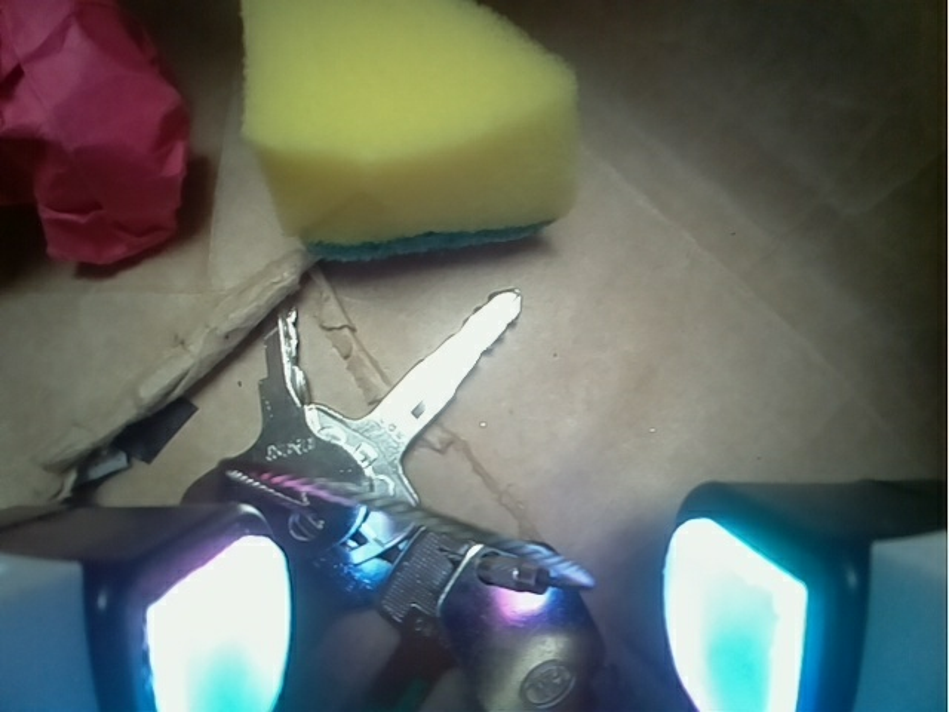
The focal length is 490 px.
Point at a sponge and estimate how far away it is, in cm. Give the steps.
Position in the image: (409, 125)
Opposite edges: (243, 129), (577, 129)
Size in pixels = 577 − 243 = 334 px
Actual size ≈ 4.6 cm
Distance from the camera = focal length × actual size ÷ size in pixels = 490 × 4.6 ÷ 334 = 6.7 cm
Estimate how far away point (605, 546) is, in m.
0.084
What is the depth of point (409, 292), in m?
0.092
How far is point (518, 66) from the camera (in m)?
0.065
